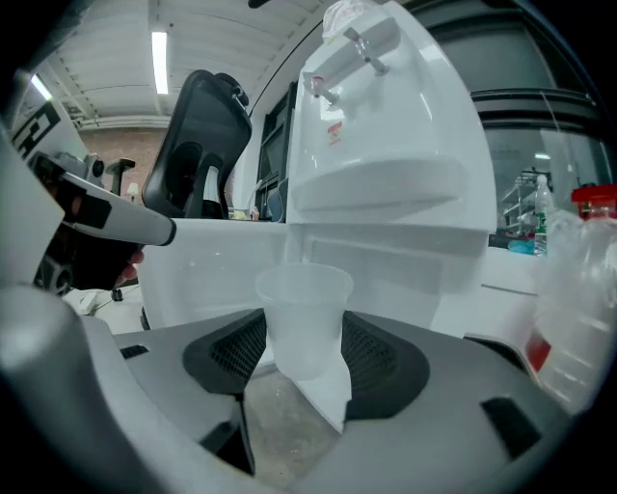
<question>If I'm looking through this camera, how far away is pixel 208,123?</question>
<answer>46.6 cm</answer>
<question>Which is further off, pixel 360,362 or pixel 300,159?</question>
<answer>pixel 300,159</answer>
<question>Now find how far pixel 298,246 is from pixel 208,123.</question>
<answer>70.0 cm</answer>
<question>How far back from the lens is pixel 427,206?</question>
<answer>9.6 cm</answer>
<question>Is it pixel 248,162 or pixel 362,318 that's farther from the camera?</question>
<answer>pixel 248,162</answer>
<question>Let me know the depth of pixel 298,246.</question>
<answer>30.6 cm</answer>
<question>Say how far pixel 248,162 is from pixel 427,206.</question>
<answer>284.2 cm</answer>
